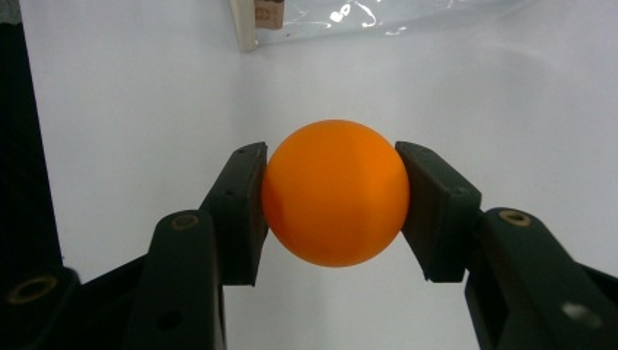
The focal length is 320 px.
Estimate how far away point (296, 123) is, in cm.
23.7
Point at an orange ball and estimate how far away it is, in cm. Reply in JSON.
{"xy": [335, 187], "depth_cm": 8.4}
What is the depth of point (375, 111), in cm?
23.5
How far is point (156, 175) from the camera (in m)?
0.240
